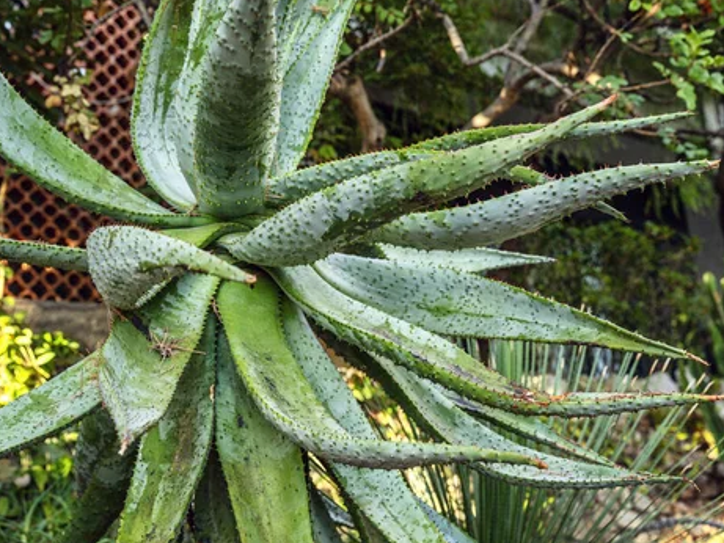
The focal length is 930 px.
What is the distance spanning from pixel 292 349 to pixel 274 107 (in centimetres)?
30

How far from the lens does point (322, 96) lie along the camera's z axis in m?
1.44

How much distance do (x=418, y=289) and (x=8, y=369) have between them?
2879 mm

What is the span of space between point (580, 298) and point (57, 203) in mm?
3798

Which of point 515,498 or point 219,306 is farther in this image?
point 515,498

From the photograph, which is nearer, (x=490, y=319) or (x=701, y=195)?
(x=490, y=319)

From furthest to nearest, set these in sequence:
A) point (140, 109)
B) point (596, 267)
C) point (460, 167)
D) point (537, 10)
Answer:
point (596, 267), point (537, 10), point (140, 109), point (460, 167)

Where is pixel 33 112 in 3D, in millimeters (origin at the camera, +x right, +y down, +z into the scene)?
(-482, -234, 1348)

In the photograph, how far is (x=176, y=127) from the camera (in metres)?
1.38

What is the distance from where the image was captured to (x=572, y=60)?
16.2ft

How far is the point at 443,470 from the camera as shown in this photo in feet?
5.72

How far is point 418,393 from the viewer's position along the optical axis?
122 centimetres

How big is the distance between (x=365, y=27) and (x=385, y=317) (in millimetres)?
3978

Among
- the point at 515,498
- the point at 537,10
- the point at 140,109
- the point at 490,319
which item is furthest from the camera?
the point at 537,10

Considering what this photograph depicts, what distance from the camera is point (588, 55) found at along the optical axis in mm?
5735

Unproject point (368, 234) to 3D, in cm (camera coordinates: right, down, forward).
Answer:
(1, -4, 109)

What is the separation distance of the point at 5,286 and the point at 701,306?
520cm

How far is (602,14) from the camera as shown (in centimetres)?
583

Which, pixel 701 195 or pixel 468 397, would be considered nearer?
pixel 468 397

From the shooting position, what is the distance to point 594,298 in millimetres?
6766

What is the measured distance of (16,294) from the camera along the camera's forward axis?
4.80m

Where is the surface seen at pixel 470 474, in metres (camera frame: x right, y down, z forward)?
(0.21, 0.39, 1.79)

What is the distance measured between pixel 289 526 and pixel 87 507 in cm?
35
